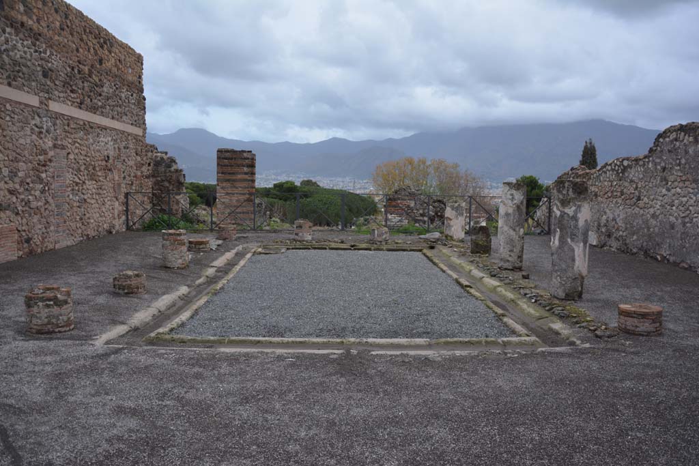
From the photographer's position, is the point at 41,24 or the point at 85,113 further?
the point at 85,113

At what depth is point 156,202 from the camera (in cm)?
1744

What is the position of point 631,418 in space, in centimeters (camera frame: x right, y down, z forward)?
(194, 128, 368)

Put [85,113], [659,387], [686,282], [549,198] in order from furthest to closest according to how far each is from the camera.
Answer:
1. [549,198]
2. [85,113]
3. [686,282]
4. [659,387]

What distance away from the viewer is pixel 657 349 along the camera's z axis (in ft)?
17.2

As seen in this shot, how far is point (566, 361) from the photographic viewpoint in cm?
490

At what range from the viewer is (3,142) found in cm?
973

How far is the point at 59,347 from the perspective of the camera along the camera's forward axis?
196 inches

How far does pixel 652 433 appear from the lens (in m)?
3.47

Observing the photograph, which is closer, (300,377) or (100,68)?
(300,377)

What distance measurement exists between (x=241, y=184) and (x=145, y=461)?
14247mm

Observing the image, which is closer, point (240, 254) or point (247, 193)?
point (240, 254)

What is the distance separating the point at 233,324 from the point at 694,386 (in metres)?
4.55

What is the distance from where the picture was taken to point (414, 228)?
18.0 meters

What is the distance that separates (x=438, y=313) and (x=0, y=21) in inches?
360

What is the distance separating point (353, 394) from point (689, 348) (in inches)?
138

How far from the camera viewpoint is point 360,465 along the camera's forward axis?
3.06 m

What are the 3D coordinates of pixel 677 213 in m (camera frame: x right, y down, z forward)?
(6.39, -0.39, 10.43)

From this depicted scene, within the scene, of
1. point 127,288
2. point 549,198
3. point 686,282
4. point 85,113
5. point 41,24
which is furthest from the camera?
point 549,198

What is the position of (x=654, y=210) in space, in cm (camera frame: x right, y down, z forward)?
(644, -48, 1131)

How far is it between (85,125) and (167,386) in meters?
10.9

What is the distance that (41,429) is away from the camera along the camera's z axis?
339cm

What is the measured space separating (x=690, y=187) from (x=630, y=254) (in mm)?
2401
